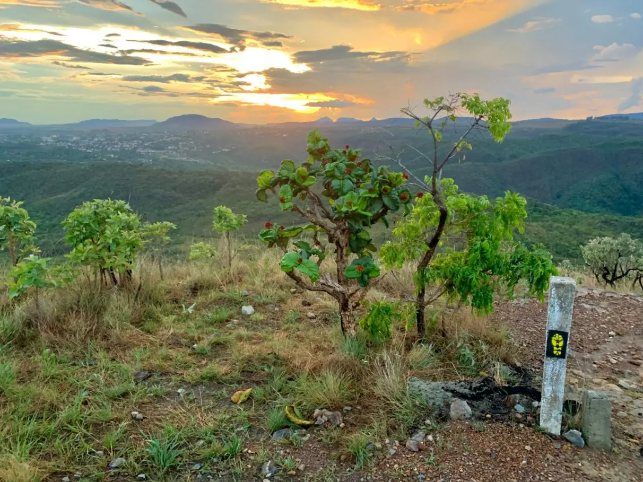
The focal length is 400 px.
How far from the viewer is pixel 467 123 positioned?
131 inches

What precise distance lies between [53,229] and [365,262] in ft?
122

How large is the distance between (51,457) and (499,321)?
4.22m

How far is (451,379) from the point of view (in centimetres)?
321

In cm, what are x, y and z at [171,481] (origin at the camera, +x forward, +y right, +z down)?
(232, -86, 138)

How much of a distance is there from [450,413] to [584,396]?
84 cm

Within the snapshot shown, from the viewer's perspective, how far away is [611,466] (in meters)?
2.32

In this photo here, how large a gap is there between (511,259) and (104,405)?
10.4 feet

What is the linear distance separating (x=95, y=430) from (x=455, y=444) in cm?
238

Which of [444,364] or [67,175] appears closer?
[444,364]

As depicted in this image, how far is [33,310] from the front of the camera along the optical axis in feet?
13.6

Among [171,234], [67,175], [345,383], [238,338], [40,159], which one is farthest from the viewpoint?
[40,159]

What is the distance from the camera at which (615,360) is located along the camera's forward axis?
3.80 meters

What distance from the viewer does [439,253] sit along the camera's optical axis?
3.85 m

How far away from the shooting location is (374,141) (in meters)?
53.9

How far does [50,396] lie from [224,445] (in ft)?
4.68

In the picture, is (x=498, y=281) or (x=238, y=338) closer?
(x=498, y=281)

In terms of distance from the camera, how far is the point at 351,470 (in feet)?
7.93

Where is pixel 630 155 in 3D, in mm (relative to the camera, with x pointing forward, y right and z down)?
(78959, 60200, -16662)

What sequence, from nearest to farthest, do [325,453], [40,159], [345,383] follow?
[325,453] → [345,383] → [40,159]

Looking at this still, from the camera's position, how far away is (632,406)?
2.94m

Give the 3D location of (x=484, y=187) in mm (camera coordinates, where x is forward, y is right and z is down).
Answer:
(66482, 26798, -8710)
